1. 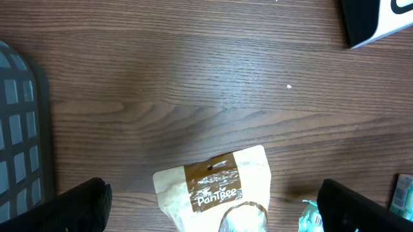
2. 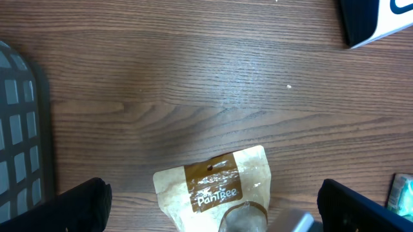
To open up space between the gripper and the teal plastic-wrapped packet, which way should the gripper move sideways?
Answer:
left
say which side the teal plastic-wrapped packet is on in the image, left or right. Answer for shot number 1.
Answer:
right
